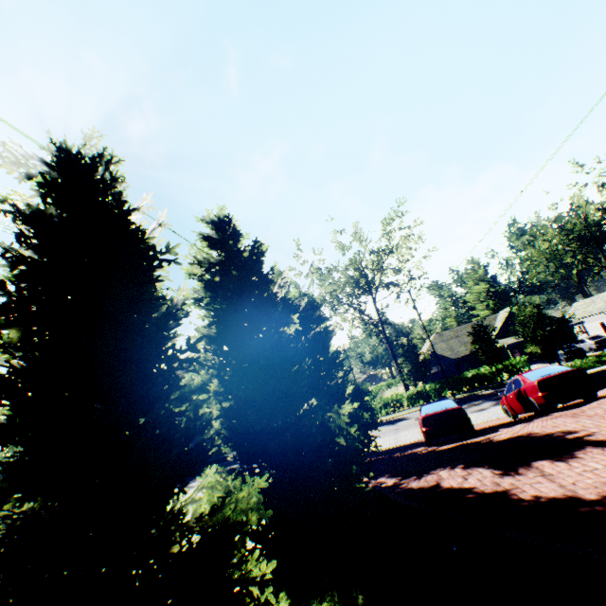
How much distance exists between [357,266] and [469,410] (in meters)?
19.0

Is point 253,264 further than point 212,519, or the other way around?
point 253,264

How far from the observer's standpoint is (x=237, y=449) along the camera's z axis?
9.14m

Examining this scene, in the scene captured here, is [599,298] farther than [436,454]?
Yes

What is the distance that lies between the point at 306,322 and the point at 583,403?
11078 mm

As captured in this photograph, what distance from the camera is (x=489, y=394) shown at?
88.6 feet

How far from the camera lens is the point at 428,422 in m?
11.9

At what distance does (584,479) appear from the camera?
5.38 m

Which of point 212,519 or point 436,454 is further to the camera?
point 436,454

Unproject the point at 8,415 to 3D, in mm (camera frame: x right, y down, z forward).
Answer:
(-3430, 1305, 3523)

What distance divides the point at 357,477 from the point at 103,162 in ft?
32.4

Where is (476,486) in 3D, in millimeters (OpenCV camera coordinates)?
(3694, 3895, 6441)

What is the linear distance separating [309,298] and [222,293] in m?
11.9

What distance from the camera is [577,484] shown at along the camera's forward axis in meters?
5.30

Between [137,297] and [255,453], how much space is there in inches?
266

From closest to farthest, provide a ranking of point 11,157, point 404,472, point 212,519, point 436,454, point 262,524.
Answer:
point 212,519
point 11,157
point 262,524
point 404,472
point 436,454

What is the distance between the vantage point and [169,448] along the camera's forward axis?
440cm

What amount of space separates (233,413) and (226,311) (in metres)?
3.02

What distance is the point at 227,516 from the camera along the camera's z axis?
171 inches

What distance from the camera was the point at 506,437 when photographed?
9.16m

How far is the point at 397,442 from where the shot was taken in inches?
787

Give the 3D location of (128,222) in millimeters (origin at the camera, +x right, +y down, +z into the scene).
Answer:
(-2824, -1309, 4898)

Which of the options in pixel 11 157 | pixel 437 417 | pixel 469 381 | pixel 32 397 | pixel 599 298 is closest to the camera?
pixel 32 397
